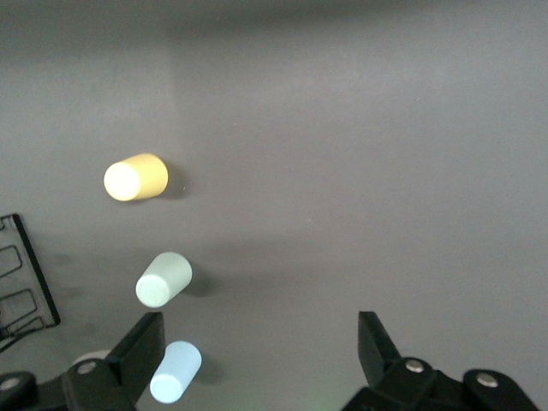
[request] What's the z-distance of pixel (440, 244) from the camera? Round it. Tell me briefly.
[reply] About 0.57 m from the camera.
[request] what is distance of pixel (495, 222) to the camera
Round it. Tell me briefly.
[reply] Its depth is about 0.56 m.
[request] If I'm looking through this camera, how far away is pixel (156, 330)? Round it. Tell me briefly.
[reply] That's 0.14 m.
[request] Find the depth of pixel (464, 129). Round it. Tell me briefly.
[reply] Estimated at 0.53 m.
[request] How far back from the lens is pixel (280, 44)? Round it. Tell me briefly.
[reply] 0.52 m, roughly.
